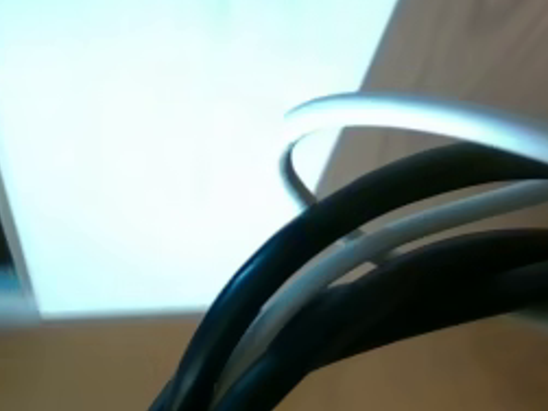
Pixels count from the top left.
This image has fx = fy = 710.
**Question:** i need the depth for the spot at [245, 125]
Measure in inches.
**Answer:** That's 27.7 inches.

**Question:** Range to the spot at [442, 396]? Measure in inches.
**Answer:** Its depth is about 20.8 inches.

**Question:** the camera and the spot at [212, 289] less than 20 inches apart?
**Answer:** no

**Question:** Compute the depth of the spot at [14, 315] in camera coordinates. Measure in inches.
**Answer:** 40.2 inches from the camera.

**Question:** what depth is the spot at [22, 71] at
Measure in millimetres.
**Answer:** Approximately 602 millimetres.

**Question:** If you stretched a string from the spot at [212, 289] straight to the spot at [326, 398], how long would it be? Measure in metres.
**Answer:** I'd say 0.294 metres.

